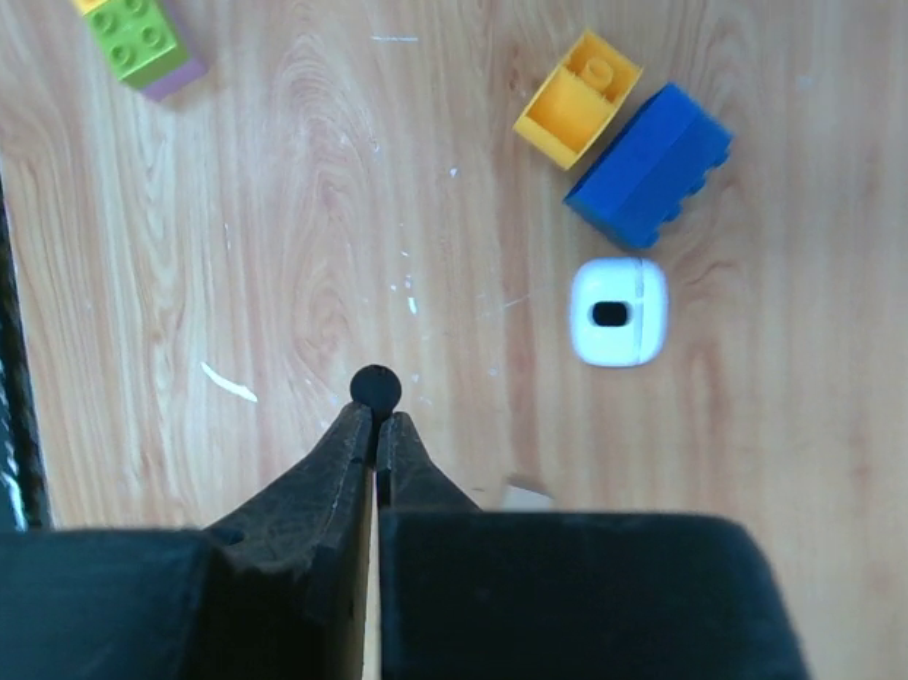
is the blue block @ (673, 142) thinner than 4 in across Yes
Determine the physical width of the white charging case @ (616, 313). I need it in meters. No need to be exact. 0.05
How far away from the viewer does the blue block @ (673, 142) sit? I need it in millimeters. 279
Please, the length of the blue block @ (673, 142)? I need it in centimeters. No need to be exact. 7
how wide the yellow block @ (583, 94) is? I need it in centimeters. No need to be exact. 3
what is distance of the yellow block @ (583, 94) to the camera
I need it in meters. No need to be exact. 0.26
